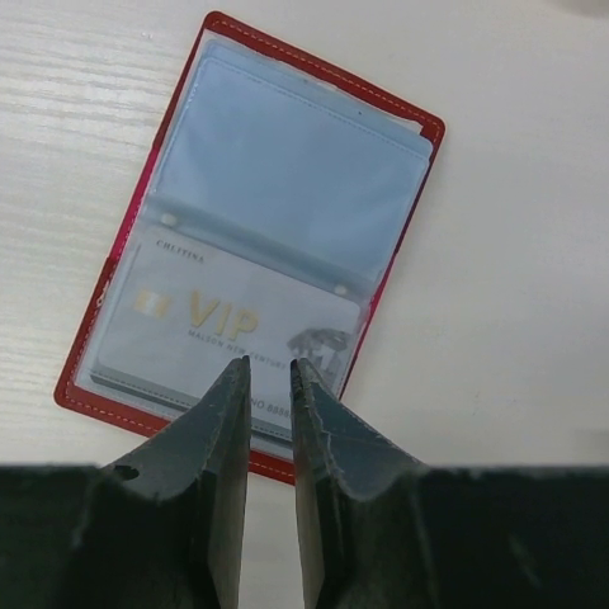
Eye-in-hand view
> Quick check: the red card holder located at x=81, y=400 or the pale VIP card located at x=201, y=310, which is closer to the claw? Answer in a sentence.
I'd say the pale VIP card.
